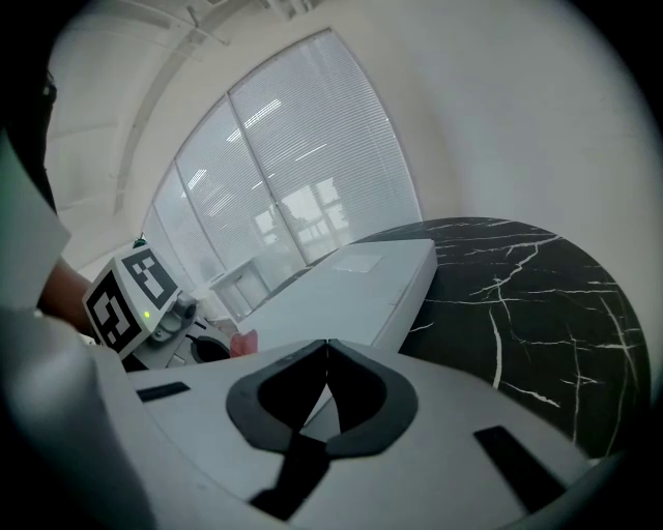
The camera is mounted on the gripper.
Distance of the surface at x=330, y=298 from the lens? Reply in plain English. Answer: Maybe 22.6 cm.
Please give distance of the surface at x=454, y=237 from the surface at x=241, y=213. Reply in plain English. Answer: About 166.0 cm, straight-line.
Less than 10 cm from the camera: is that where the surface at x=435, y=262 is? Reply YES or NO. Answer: NO
